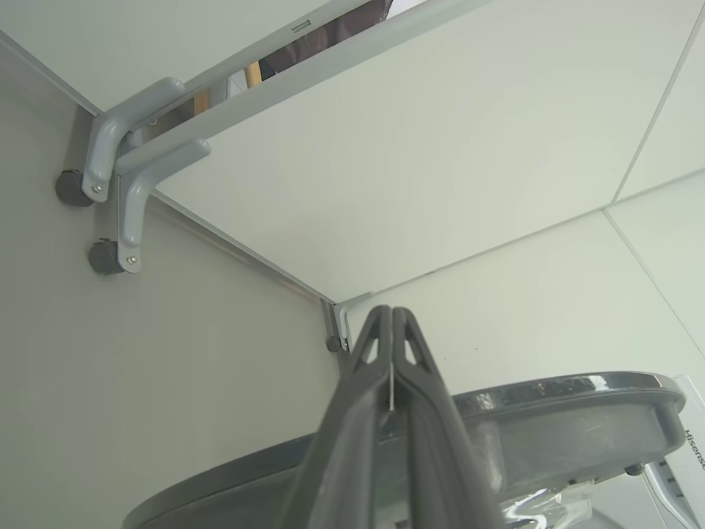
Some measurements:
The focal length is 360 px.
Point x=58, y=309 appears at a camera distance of 559 mm.
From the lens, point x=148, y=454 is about 597 mm away.
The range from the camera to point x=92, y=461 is 518 mm.
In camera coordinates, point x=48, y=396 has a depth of 503 mm.
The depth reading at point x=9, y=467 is 433 mm.
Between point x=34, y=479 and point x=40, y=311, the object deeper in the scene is point x=40, y=311.
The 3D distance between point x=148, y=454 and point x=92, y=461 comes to 91 mm.
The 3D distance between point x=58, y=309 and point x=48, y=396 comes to 124 mm.
